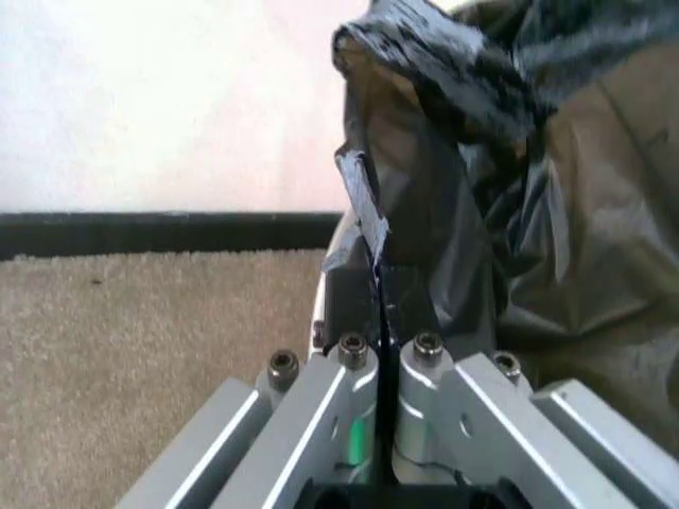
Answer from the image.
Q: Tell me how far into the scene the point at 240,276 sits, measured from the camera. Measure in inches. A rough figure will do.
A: 18 in.
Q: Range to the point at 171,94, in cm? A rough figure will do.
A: About 32 cm from the camera.
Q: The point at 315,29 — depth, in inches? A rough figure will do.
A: Looks like 13 in.
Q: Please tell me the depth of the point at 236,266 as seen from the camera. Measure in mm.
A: 459 mm, roughly.
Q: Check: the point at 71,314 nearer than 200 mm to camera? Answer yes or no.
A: no
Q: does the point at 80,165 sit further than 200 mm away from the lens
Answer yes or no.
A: yes
